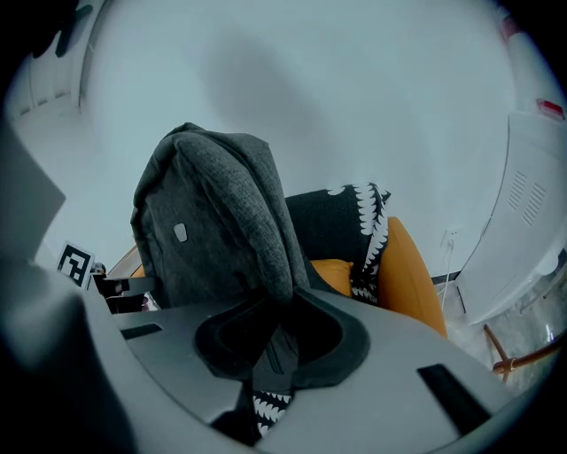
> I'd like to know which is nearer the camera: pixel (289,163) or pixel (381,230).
pixel (381,230)
